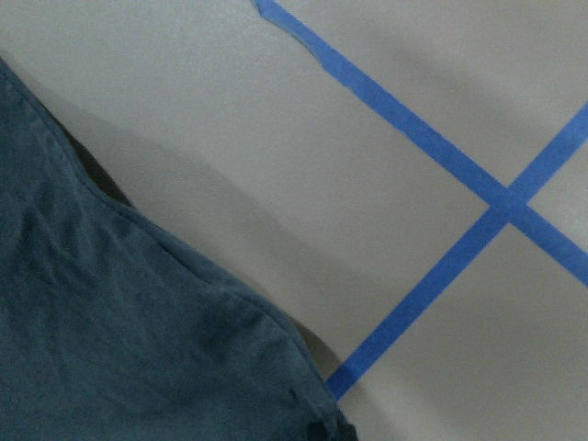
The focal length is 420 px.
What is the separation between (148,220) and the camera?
0.215 meters

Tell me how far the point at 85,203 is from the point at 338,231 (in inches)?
5.14

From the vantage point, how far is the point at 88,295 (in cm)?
22.0

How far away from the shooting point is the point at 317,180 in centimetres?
20.1

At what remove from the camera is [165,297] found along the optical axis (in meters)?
0.208

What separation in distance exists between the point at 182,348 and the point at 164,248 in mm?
49

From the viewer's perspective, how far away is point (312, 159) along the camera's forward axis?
0.663 feet

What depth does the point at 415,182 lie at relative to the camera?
0.191m

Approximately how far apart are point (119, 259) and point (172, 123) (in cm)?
7.4

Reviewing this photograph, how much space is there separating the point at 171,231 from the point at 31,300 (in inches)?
3.40

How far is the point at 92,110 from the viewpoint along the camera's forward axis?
0.229m

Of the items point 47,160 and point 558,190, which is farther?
point 47,160

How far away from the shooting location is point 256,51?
0.208 meters

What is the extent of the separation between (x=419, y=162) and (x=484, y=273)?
5.6 centimetres

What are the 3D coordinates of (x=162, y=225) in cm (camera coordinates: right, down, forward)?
(-6.9, 0.3, 22.0)

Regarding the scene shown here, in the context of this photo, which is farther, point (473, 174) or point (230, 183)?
point (230, 183)

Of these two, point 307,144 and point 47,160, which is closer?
point 307,144

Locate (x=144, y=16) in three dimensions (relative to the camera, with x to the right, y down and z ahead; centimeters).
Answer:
(-7.8, -10.5, 22.1)

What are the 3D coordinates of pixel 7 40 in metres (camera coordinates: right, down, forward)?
(-0.164, -0.102, 0.241)

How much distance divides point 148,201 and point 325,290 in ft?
0.337

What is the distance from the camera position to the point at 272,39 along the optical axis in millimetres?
206
